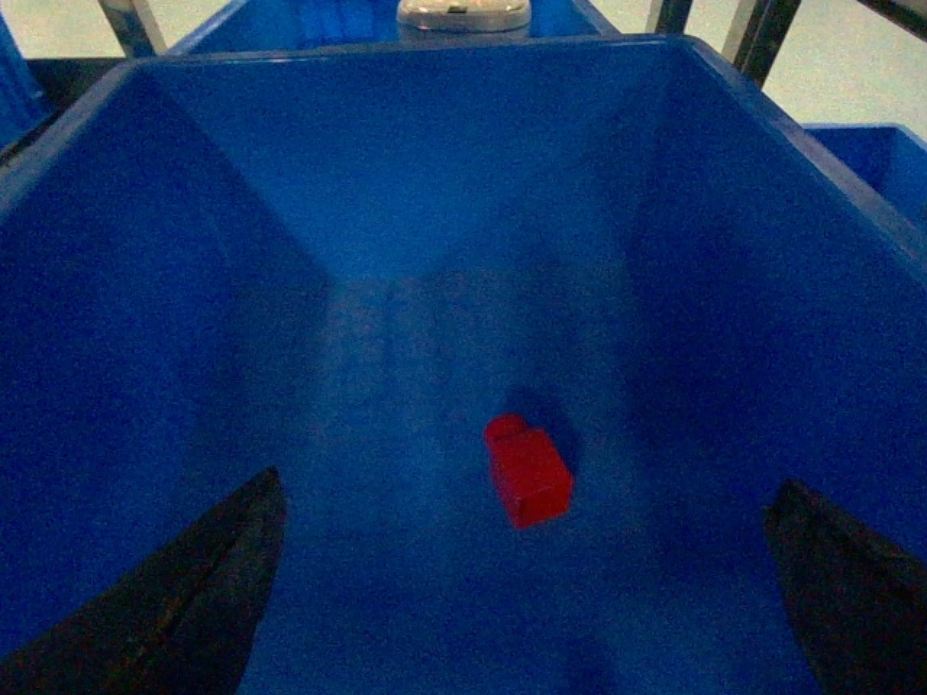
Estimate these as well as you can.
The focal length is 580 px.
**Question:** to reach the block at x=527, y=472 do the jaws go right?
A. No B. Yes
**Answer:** B. Yes

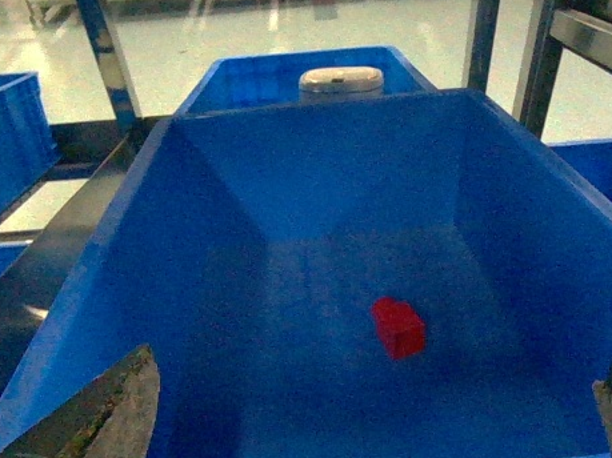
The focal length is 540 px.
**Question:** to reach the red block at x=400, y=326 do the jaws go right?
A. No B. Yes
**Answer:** B. Yes

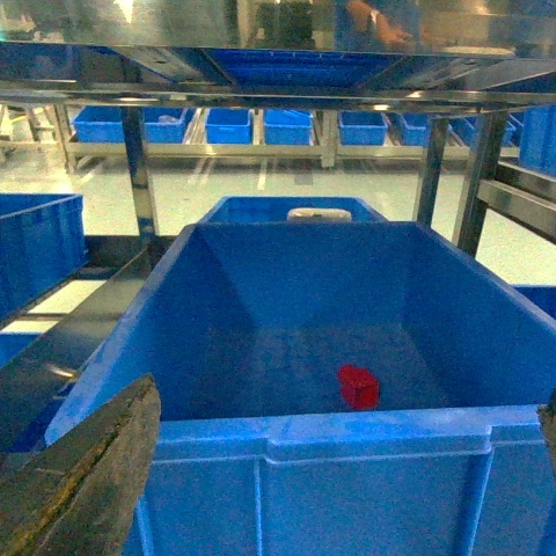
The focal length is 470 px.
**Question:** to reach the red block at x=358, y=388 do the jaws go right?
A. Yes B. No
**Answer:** A. Yes

